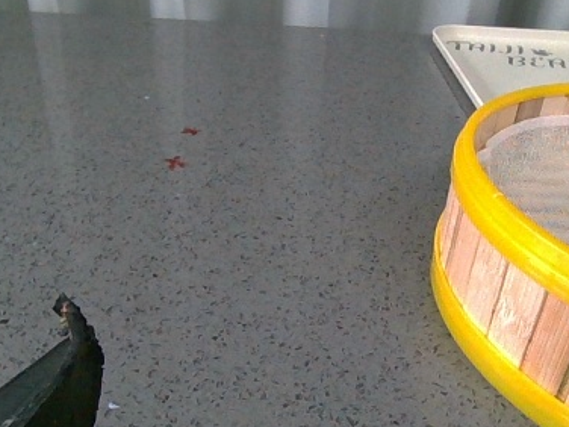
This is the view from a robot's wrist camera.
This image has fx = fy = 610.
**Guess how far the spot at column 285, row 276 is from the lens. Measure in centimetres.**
In camera coordinates, the spot at column 285, row 276 has a depth of 28.6 centimetres.

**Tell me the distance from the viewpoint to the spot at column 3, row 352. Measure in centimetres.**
Seen from the camera, the spot at column 3, row 352 lies at a depth of 23.8 centimetres.

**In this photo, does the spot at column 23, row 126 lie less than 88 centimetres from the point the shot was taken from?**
Yes

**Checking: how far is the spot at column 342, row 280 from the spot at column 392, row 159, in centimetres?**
The distance separating the spot at column 342, row 280 and the spot at column 392, row 159 is roughly 13.9 centimetres.

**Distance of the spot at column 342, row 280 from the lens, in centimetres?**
The z-distance from the camera to the spot at column 342, row 280 is 28.3 centimetres.

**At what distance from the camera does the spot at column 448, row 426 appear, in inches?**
The spot at column 448, row 426 appears at a camera distance of 8.4 inches.

